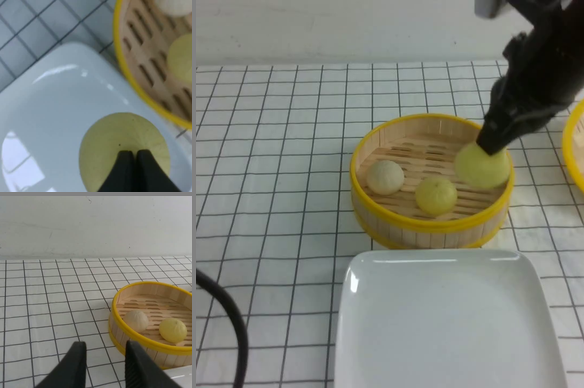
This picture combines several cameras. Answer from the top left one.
<question>What's the depth to the surface at (43, 14)?
a. 15.1 inches b. 8.5 inches</question>
<answer>a.</answer>
<question>What distance separates the white plate at pixel (21, 115) from the surface at (73, 138)?
a. 3.1 inches b. 6.2 inches c. 12.4 inches</question>
<answer>a.</answer>
<question>Depth estimate for the white plate at pixel (21, 115), please.
a. 14.1 inches b. 22.5 inches</question>
<answer>a.</answer>
